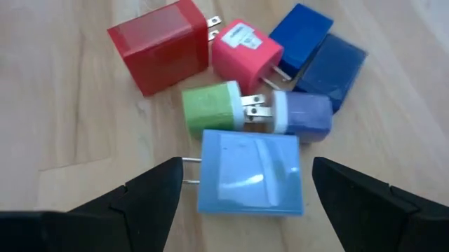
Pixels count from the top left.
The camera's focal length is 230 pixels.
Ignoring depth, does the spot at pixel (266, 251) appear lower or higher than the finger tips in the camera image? Lower.
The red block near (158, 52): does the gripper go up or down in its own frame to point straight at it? Up.
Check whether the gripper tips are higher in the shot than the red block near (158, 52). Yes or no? No.
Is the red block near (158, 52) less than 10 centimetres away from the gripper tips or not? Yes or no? Yes.
